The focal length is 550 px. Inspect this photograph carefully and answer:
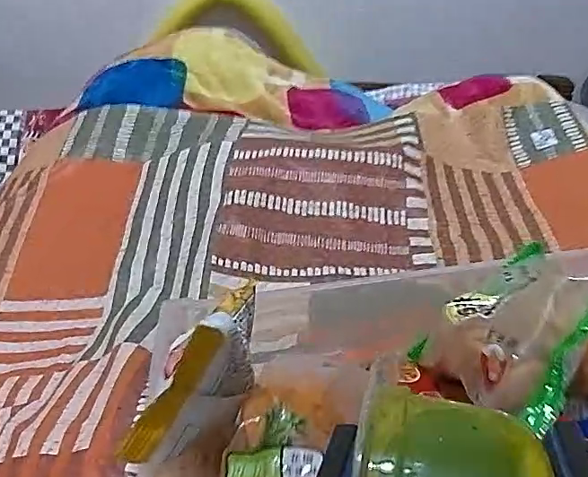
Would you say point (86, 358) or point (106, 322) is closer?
point (86, 358)

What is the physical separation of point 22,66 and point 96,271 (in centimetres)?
124.1

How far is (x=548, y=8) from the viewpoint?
1.38 meters

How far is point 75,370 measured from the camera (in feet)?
1.20

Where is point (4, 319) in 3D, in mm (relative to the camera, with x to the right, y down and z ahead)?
(-272, 63, 453)

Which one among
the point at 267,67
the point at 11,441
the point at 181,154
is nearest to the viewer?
the point at 11,441

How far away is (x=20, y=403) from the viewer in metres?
0.34

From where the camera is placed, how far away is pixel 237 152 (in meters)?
0.56

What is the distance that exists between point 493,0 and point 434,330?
142.1 centimetres

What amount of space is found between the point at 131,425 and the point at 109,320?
17.4cm

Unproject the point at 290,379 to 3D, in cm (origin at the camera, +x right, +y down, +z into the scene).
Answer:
(-0.2, 4.8, 18.7)

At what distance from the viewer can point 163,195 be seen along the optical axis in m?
0.54

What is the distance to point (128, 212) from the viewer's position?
21.15 inches

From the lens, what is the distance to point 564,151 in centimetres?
57.2

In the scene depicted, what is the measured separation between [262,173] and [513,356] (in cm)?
38.3

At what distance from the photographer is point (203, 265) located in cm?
45.0
